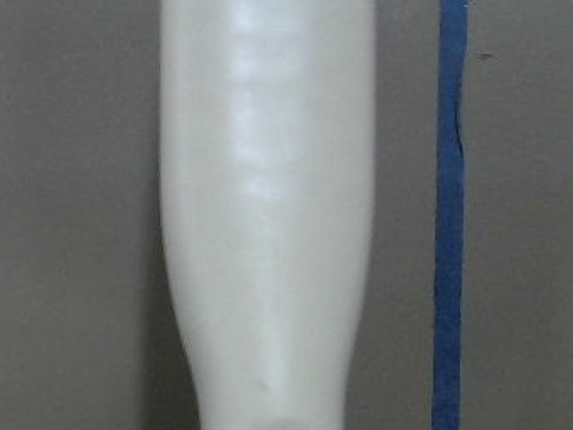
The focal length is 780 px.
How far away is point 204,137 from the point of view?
0.12 metres

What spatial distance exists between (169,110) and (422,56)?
187 millimetres

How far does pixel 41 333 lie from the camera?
0.30 metres

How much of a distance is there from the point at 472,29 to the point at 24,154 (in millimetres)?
176

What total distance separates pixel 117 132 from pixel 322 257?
0.19 m

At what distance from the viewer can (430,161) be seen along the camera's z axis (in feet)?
0.98

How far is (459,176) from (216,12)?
0.19m

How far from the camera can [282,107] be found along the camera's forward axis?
0.13 m

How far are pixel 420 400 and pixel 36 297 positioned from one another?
0.15m

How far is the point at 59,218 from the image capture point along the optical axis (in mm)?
300

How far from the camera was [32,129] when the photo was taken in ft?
0.98

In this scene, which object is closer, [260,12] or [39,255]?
[260,12]

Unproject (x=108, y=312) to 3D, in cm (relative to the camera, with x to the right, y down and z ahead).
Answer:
(-6.9, 3.8, 29.9)

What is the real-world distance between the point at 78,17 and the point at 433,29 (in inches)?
5.32

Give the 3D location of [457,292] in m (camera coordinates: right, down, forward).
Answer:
(0.063, 0.029, 0.297)

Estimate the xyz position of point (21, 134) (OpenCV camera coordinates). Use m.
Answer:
(-0.105, -0.032, 0.300)

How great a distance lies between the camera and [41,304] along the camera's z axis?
0.30m

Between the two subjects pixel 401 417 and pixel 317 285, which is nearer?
pixel 317 285

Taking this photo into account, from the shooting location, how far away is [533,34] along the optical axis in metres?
0.30

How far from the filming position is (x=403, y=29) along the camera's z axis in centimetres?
29.8

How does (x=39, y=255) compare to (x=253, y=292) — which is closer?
(x=253, y=292)
